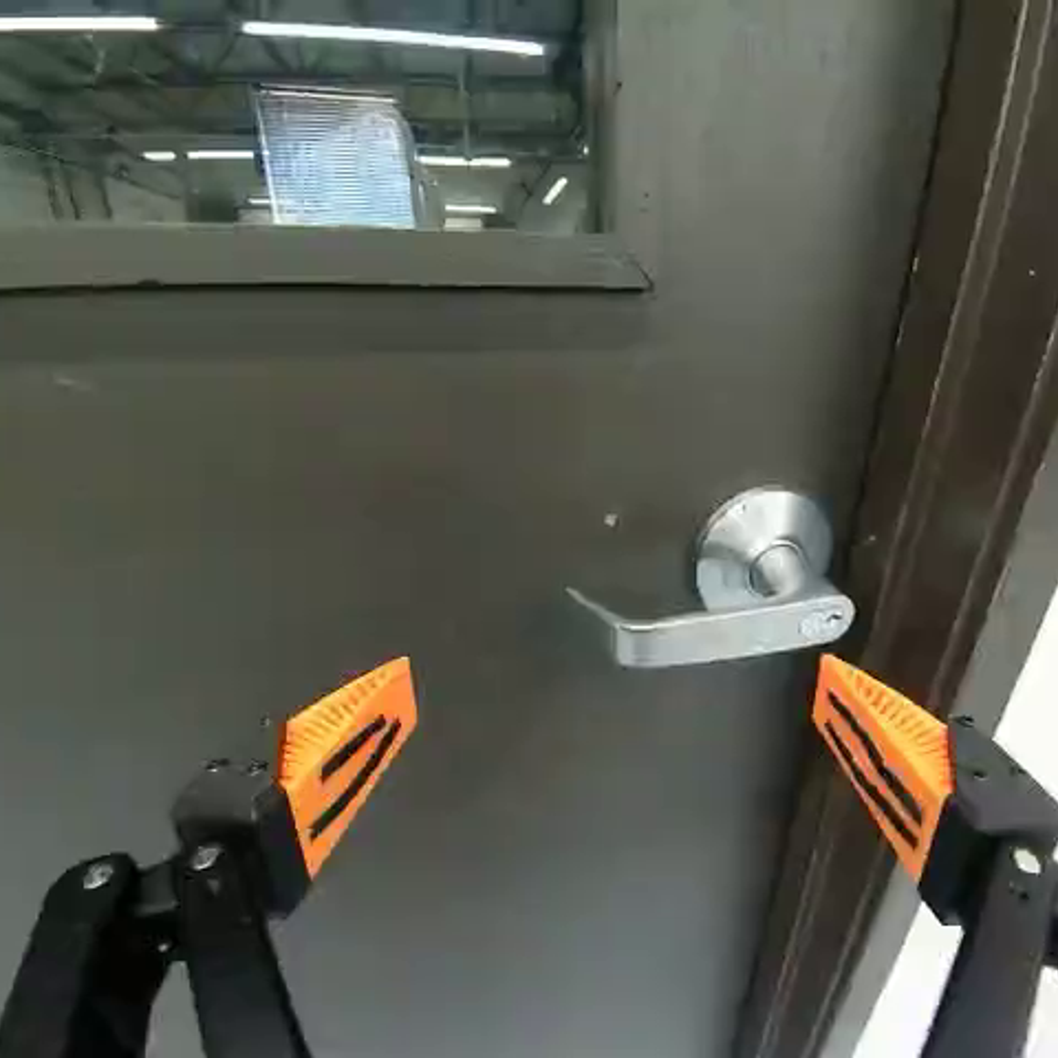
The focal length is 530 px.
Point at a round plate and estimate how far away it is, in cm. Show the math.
Location: (759, 519)
Edges: (696, 572), (823, 516)
Size in the image = √((823 - 696)² + (572 - 516)²) = 139 px
True size ≈ 8.3 cm
Distance from the camera = focal length × true size / size in the image = 530 × 8.3 / 139 = 31.6 cm
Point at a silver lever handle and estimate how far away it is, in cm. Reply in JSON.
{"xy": [779, 618], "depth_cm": 25.1}
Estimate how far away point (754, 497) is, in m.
0.299
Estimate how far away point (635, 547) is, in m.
0.302
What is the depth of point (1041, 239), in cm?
20.6
